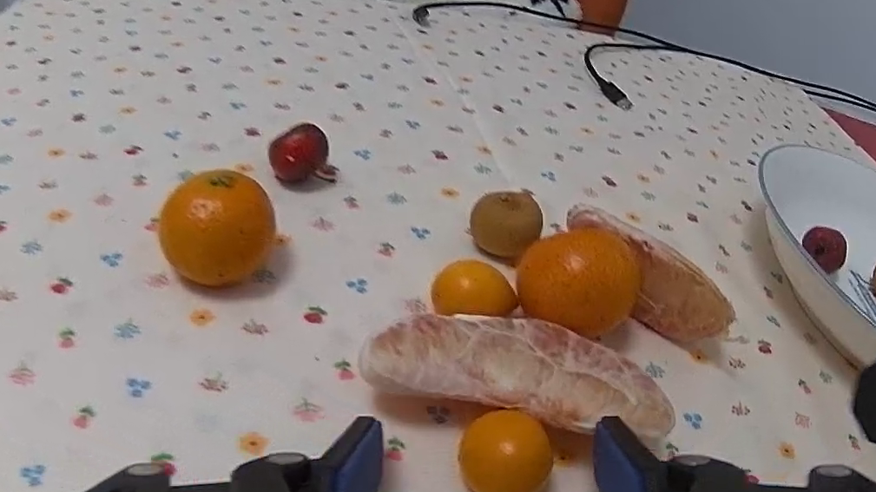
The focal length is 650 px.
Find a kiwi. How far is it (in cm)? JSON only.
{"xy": [505, 223], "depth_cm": 24.2}
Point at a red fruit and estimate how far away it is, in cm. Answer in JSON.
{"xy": [298, 153], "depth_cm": 24.5}
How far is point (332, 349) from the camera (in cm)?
19.8
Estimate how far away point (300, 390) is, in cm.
18.3
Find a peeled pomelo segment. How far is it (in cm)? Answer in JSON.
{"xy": [517, 362], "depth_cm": 18.3}
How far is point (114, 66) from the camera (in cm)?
30.0
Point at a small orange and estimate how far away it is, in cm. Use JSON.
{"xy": [505, 455], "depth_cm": 16.1}
